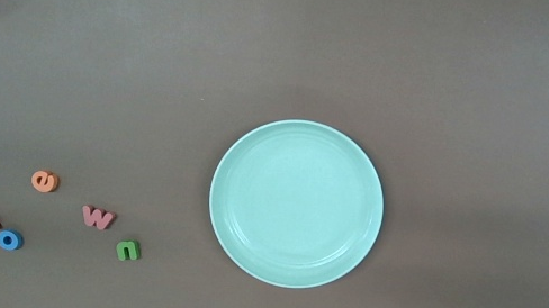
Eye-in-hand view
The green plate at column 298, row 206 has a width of 19.9cm.
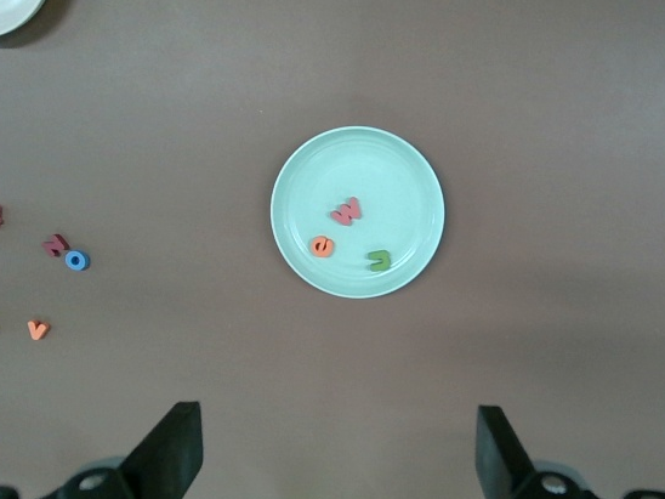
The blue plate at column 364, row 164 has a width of 19.9cm.
